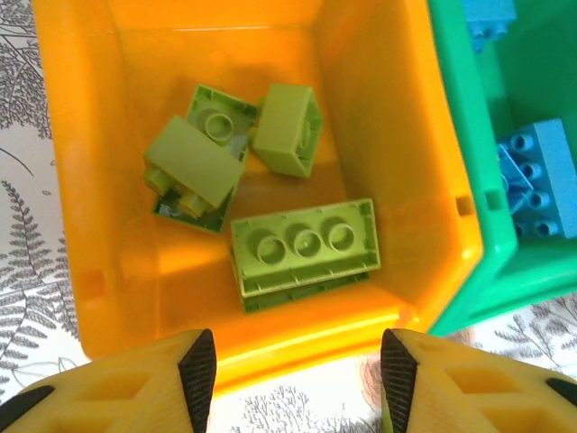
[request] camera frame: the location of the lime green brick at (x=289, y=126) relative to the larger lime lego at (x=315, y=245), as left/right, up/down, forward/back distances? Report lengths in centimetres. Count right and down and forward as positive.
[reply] (-1, -5, -1)
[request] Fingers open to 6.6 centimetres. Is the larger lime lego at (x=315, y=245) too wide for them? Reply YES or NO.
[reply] NO.
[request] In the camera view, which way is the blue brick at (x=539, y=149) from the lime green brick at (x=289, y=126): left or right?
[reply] right
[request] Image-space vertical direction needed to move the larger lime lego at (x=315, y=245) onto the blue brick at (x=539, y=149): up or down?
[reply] up
